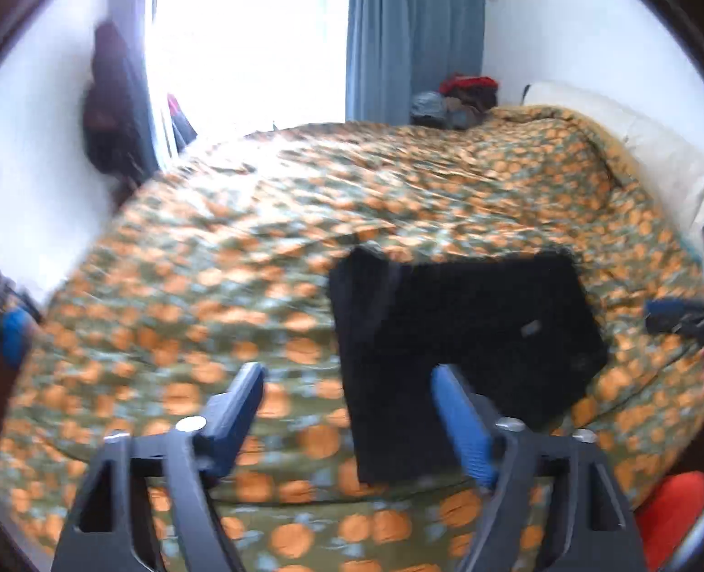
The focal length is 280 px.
Where in the image do you see the bed, and how far from the camera (in inches)?

(261, 274), 18.4 in

